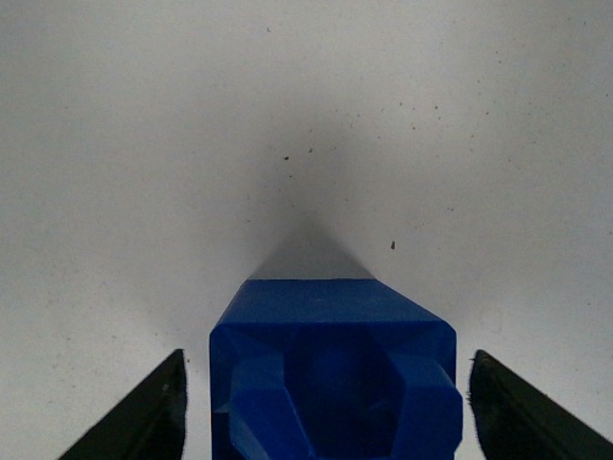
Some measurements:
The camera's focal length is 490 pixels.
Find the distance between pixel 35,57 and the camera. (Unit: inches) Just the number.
5.9
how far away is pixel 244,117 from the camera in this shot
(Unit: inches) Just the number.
6.0
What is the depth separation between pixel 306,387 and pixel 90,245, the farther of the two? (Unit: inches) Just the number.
2.6
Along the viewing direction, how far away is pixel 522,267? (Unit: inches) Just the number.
6.2
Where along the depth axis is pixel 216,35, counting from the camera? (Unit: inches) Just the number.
6.0
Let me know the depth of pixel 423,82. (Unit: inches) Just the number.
6.1
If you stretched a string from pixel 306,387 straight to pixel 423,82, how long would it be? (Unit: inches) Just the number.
4.3
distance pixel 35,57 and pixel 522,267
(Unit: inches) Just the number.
6.6
